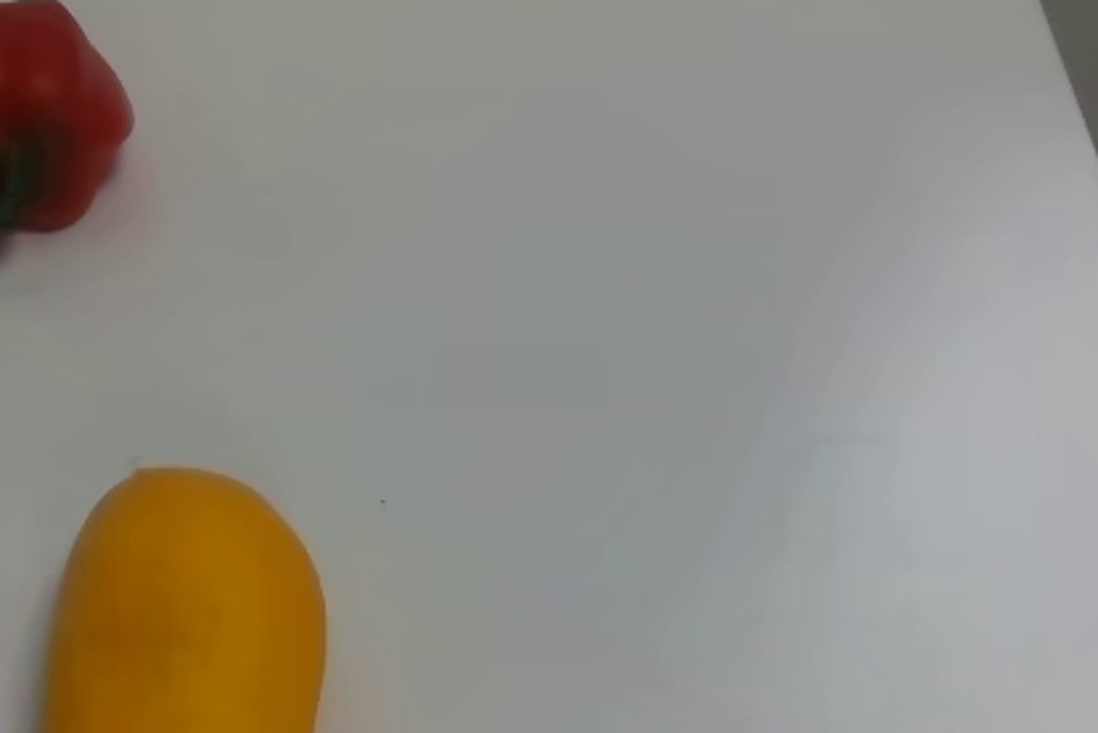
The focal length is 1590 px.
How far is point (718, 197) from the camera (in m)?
0.554
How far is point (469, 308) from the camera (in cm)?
51.7
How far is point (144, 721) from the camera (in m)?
0.363
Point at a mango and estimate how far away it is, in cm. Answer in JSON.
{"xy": [189, 625], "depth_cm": 37.4}
